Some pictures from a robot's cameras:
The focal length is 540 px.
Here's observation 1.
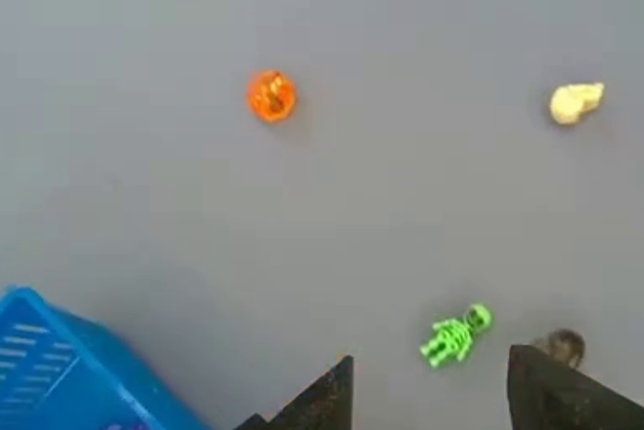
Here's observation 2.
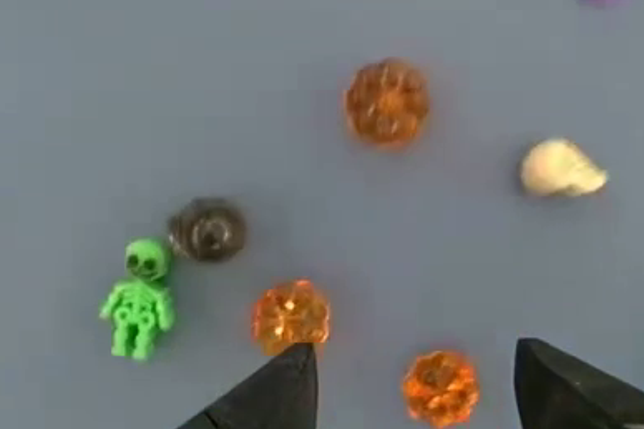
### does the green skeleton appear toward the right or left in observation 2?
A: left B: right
A

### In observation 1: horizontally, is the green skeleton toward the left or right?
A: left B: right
B

